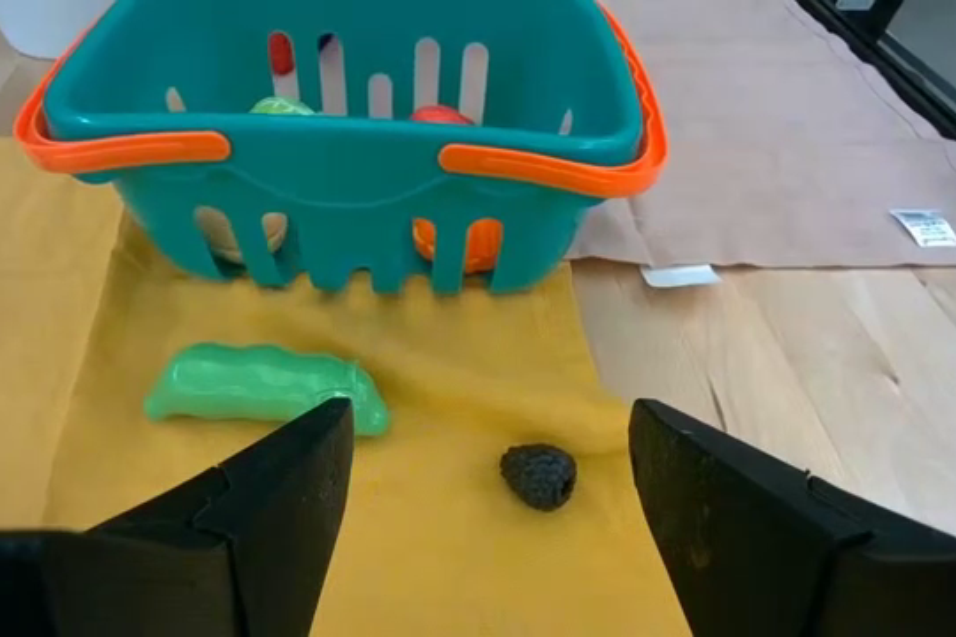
Operator: Is there more horizontal room between the green pod and the left edge of the photo than between it and the right edge? Return JSON.
Robot: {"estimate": "no"}
Operator: If a pan meant to centre the green pod went the right way but far too far, which edge of the view would the green pod drift toward, right or left? Return JSON.
Robot: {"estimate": "right"}
